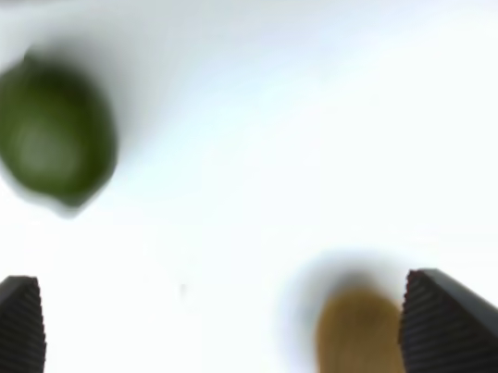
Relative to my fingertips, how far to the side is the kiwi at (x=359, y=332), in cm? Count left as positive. -8.1
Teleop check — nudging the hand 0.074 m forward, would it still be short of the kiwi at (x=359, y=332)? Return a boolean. true
